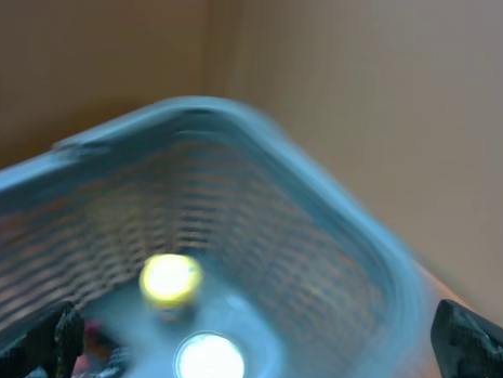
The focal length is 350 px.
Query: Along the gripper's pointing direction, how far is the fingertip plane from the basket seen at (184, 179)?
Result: Close to 26.5 cm.
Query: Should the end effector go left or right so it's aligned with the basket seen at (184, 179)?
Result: left
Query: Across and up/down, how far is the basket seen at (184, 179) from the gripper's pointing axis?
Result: Shift 7.6 cm to the left and 7.3 cm down.
